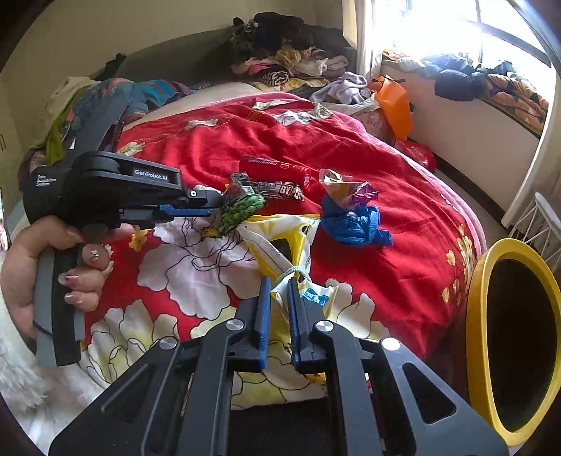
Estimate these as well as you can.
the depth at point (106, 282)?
6.9 inches
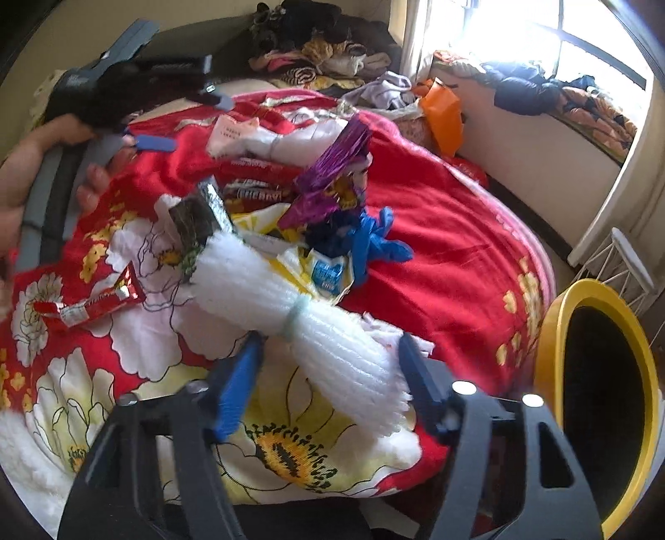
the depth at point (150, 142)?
7.8 inches
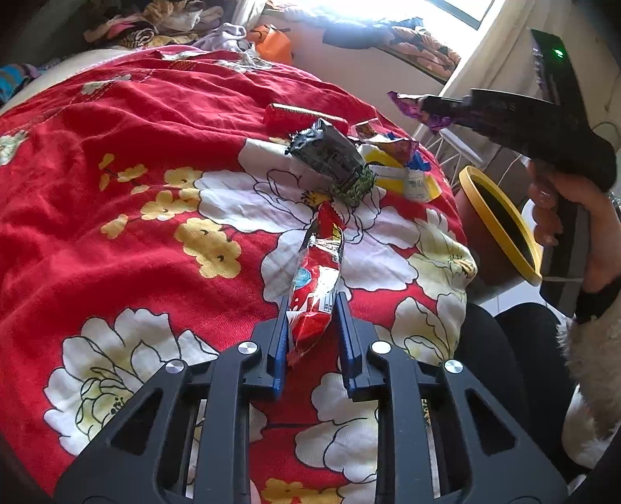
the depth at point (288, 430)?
3.4 inches
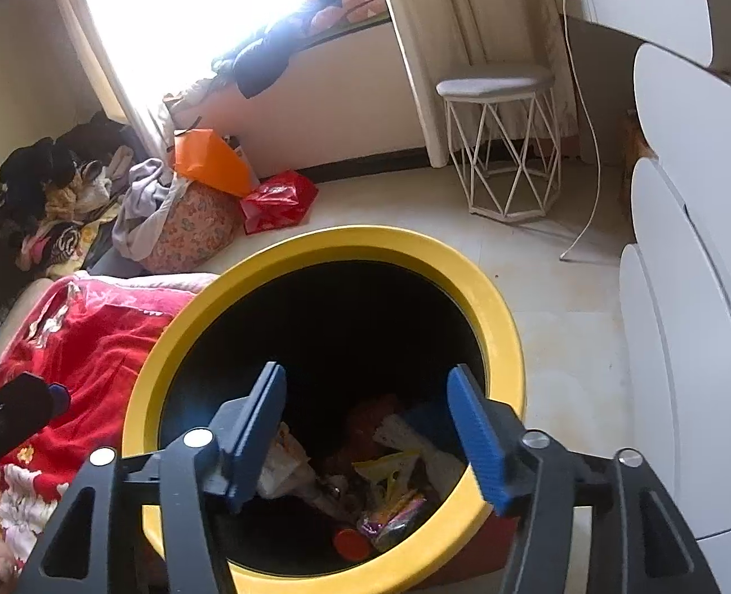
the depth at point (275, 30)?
40.4 inches
